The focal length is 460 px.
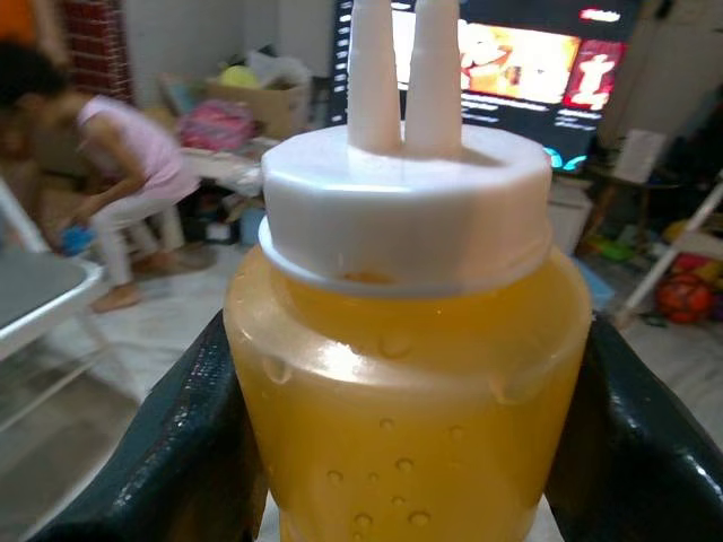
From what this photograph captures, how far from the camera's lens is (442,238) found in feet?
0.203

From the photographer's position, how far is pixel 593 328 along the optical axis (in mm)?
68

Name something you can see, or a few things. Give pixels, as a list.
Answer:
- white twin-nozzle cap [404, 186]

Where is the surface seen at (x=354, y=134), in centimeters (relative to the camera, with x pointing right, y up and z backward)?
(-0.1, 2.0, -6.8)

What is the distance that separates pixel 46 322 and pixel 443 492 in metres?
0.928

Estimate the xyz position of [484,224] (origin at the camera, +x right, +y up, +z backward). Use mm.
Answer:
(17, 6, -63)

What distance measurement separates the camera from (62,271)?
2.791ft

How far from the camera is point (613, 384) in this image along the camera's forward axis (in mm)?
61

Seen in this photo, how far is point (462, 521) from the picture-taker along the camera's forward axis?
0.065 meters

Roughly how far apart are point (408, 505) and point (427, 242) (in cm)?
3.6

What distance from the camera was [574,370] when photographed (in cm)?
6.2

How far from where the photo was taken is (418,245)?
6.1 cm

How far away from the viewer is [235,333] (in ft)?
0.199

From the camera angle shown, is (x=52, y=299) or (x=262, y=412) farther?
(x=52, y=299)

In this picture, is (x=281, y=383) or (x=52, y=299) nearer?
(x=281, y=383)

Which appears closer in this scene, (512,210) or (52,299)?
(512,210)

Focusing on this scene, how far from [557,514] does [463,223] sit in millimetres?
48
